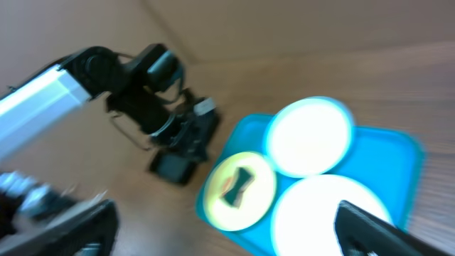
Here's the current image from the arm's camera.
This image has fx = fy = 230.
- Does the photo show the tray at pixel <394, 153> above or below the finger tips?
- Above.
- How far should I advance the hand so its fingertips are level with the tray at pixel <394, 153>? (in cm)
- 27.4 cm.
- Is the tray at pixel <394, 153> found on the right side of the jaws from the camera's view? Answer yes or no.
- Yes.
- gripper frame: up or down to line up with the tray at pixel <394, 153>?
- Down.
